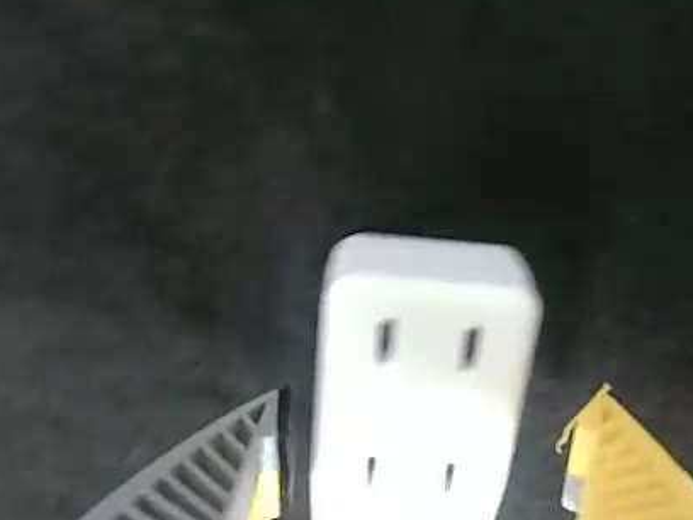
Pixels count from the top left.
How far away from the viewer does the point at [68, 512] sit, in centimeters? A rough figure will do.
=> about 15 centimeters
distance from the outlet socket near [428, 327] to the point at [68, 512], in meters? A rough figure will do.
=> about 0.09 meters
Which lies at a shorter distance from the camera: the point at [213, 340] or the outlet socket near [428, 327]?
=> the outlet socket near [428, 327]
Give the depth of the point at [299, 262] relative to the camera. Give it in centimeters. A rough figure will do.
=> about 13 centimeters
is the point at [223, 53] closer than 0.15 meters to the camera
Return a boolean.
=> true
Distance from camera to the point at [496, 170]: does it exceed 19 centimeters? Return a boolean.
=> false
